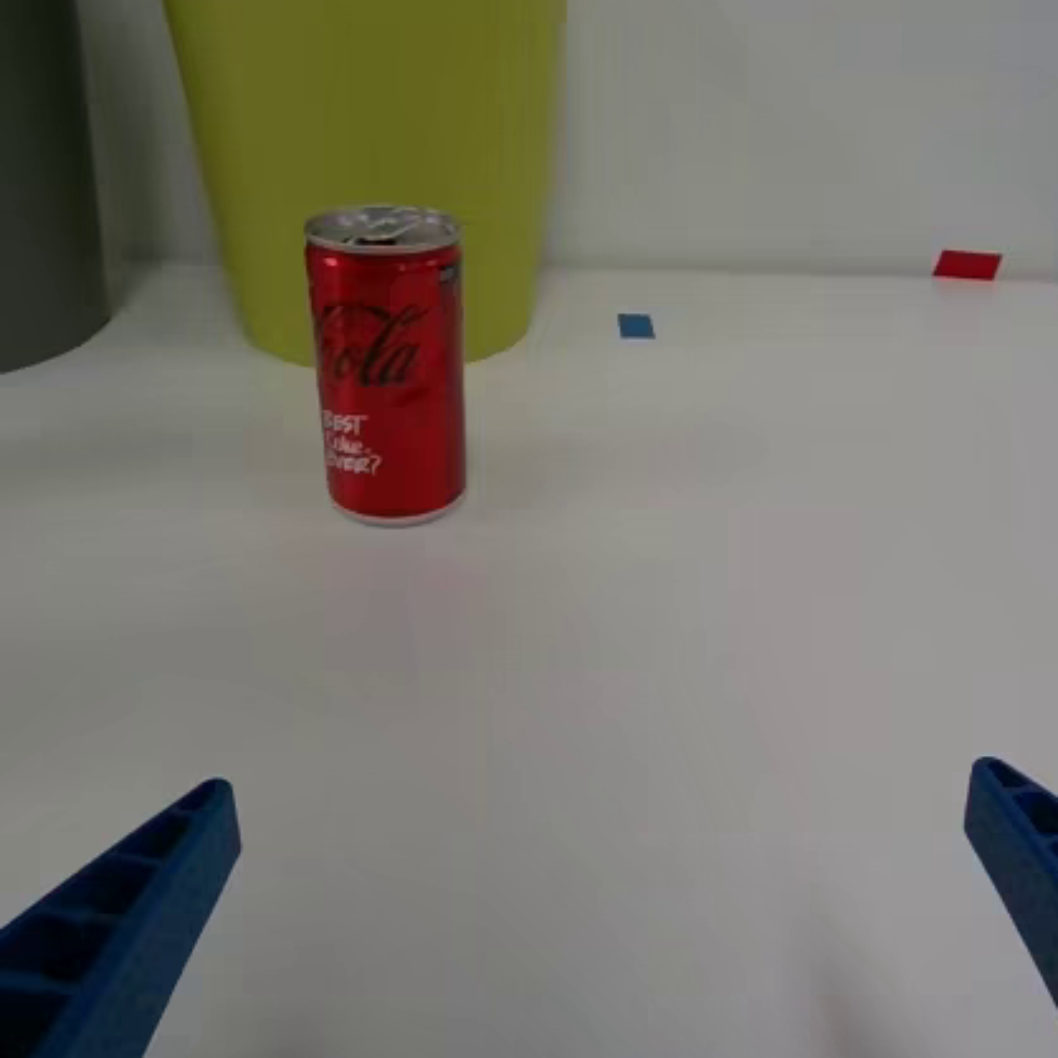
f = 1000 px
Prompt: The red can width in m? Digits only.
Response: 0.051

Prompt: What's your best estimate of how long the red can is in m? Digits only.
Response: 0.110

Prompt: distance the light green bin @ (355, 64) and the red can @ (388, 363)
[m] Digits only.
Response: 0.159

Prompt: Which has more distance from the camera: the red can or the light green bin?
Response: light green bin

